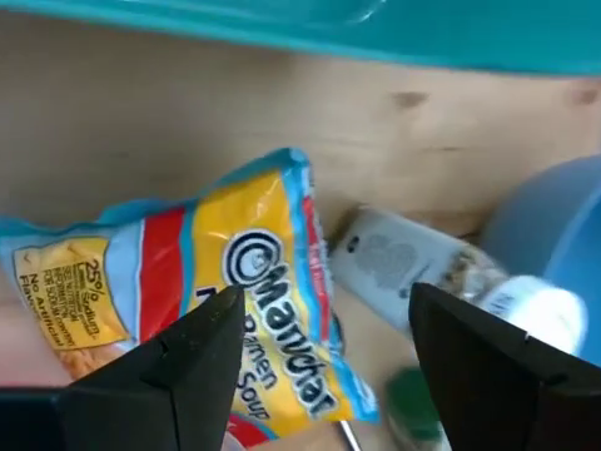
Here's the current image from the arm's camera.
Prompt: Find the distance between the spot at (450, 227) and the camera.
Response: around 24 cm

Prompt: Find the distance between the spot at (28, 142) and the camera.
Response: around 15 cm

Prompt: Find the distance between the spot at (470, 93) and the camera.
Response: around 22 cm

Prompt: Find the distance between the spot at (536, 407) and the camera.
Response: around 6 cm

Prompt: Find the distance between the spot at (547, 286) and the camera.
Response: around 13 cm

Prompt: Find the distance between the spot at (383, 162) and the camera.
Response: around 21 cm

